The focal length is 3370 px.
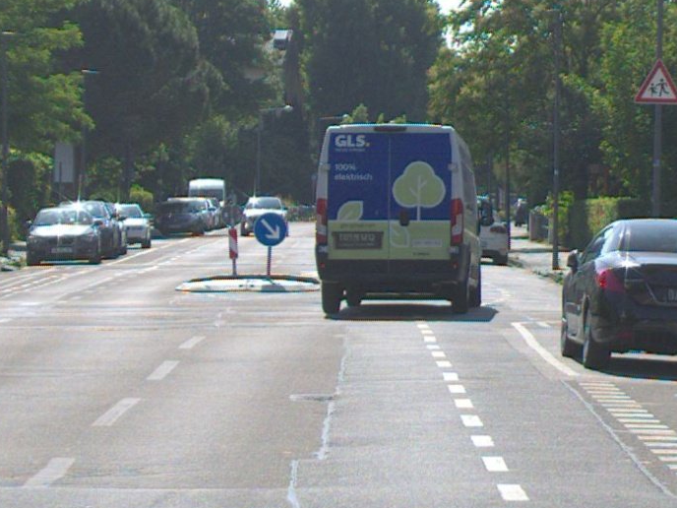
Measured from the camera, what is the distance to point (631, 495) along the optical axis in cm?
1710

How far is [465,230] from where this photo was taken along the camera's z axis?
45.2 m

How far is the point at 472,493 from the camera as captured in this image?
16.9m

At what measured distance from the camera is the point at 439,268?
45.2m

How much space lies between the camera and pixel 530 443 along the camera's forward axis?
67.4ft

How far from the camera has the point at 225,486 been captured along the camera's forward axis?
56.1ft

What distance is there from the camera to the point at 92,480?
1767 centimetres

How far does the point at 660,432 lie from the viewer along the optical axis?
858 inches

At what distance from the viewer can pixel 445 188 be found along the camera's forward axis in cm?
4519
